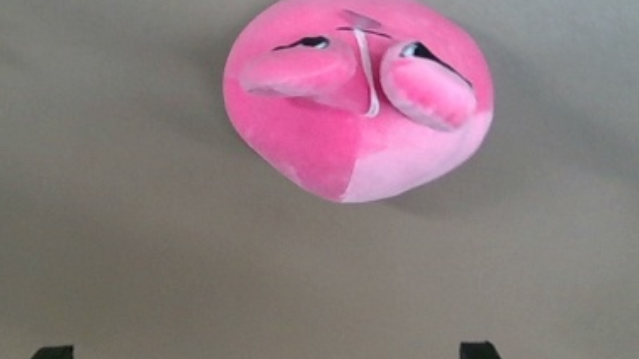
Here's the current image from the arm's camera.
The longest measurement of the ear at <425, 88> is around 5.7 centimeters.
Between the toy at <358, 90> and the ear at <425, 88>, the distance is 4.8 centimeters.
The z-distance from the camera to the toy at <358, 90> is 37.7 centimeters.
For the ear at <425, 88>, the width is 3.3 centimeters.
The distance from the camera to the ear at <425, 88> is 34.2 centimeters.
